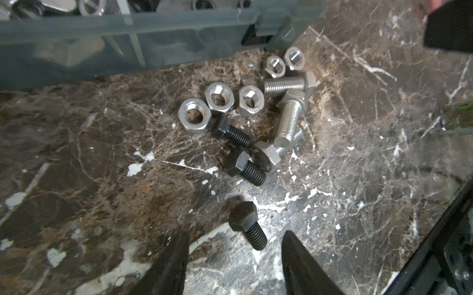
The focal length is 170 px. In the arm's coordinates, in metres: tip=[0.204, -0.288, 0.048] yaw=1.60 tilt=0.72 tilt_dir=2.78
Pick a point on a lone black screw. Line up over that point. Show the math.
Lone black screw: at (247, 224)
Going straight down, the gripper lands at: (217, 225)
Gap right in the picture ≈ 0.017 m
Gap up in the picture ≈ 0.004 m
Picture right, in the arm's axes = (cos(yaw), sin(yaw)) = (cos(1.60), sin(1.60)) = (-0.029, 1.000)
Picture up, in the arm's axes = (-sin(yaw), cos(yaw)) = (-1.000, -0.029)
Move = gap right * picture right + gap up * picture up = 0.017 * (-0.029, 1.000) + 0.004 * (-1.000, -0.029) = (-0.004, 0.017) m
Target = tip + move = (0.204, -0.288) + (-0.004, 0.017) = (0.200, -0.271) m
Length of the move = sqrt((-0.004)^2 + 0.017^2) = 0.017 m
Lined up already (within 0.02 m)? 0.017 < 0.02, so yes
